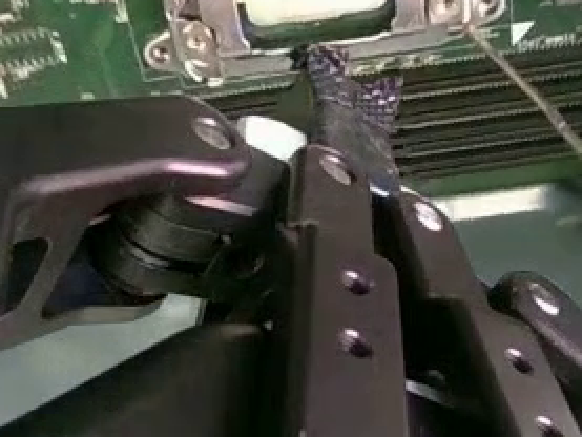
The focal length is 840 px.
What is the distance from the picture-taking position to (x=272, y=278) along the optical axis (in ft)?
0.32

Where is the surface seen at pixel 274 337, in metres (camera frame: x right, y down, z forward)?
(-0.002, 0.012, 0.086)

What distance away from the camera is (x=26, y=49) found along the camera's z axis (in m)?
0.24

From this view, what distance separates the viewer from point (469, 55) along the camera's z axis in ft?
0.79

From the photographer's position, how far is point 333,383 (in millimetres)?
76

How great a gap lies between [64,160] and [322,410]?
41 millimetres

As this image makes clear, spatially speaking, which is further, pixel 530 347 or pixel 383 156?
pixel 383 156

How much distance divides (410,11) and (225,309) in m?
0.14

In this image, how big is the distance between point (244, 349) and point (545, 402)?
0.104 ft

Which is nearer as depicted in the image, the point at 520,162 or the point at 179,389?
the point at 179,389

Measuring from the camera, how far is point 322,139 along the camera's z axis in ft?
0.43

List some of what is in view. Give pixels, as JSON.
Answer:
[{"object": "thin wire locking lever", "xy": [541, 101]}]

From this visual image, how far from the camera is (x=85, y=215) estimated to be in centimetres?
9.6

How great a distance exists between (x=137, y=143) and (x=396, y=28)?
0.14 meters

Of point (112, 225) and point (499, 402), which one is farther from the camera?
point (112, 225)

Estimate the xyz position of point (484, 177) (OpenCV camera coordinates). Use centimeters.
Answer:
(6.0, -1.3, 26.3)

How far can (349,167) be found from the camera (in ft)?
0.40

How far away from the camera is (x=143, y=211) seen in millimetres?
105
